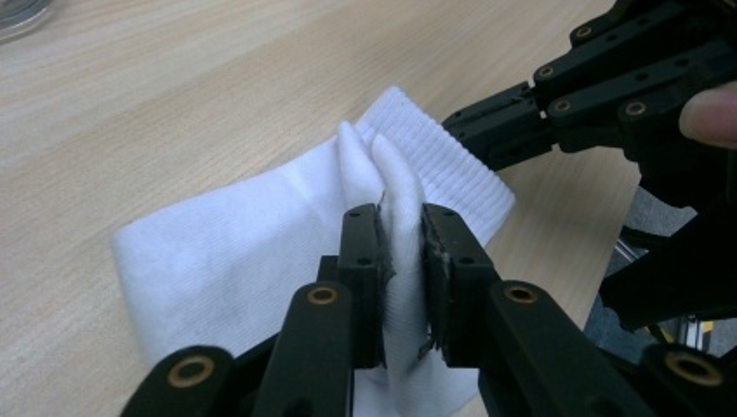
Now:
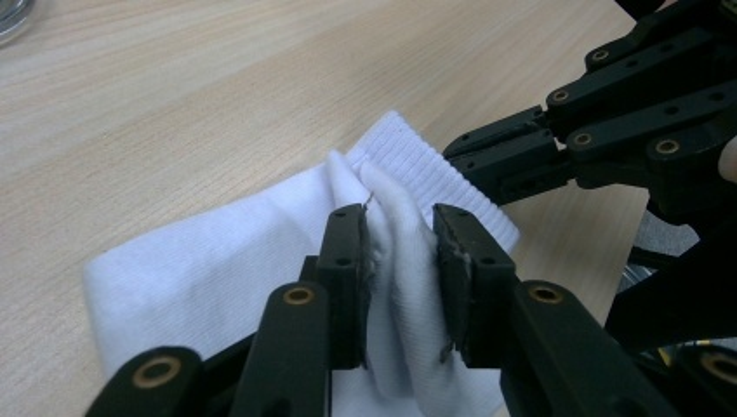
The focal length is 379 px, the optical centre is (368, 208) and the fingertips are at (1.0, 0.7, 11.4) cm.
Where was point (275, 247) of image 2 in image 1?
[288, 224]
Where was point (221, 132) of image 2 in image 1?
[233, 110]
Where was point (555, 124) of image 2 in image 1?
[541, 97]
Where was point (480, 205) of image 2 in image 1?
[478, 173]
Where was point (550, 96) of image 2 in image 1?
[537, 72]
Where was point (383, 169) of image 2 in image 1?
[387, 140]
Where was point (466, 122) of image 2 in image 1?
[465, 97]
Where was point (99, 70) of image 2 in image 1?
[119, 53]
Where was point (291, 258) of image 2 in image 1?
[303, 236]
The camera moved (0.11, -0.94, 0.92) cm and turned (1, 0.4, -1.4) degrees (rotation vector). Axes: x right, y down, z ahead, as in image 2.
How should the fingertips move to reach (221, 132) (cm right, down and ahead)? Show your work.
Match in image 1: (233, 110)
Lens distortion: small
With the camera's turn undone = (233, 110) rotated by (-1, -0.4, 1.4) degrees = (233, 114)
Parallax in y = 114 - 132 = -18 px
Pixels from centre = 114 - 208 = -94 px
Depth = (focal length * move down - pixels from centre * move ahead) / parallax = (379 * (-0.94) - (-94) * 0.92) / (-18) = (-356.26 - (-86.48)) / (-18) = -269.78 / (-18) = 15.0 cm
Right of the camera = (x - centre x) * depth / focal length = (221 - 368) * 15.0 / 379 = -5.8 cm
Down from the camera = (y - centre y) * depth / focal length = (132 - 208) * 15.0 / 379 = -3.0 cm
From the fingertips = (right, down, depth) - fingertips = (-5.8, -3.0, 15.0) - (1.0, 0.7, 11.4) = (-6.8, -3.7, 3.6) cm
Between the fingers? no
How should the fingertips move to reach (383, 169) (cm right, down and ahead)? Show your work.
Match in image 1: (387, 140)
Lens distortion: small
With the camera's turn undone = (387, 140) rotated by (-1, -0.4, 1.4) degrees = (386, 147)
Parallax in y = 147 - 169 = -22 px
Pixels from centre = 147 - 208 = -61 px
Depth = (focal length * move down - pixels from centre * move ahead) / parallax = (379 * (-0.94) - (-61) * 0.92) / (-22) = (-356.26 - (-56.12)) / (-22) = -300.14 / (-22) = 13.6 cm
Right of the camera = (x - centre x) * depth / focal length = (383 - 368) * 13.6 / 379 = 0.5 cm
Down from the camera = (y - centre y) * depth / focal length = (169 - 208) * 13.6 / 379 = -1.4 cm
From the fingertips = (right, down, depth) - fingertips = (0.5, -1.4, 13.6) - (1.0, 0.7, 11.4) = (-0.5, -2.1, 2.2) cm
Between the fingers? no
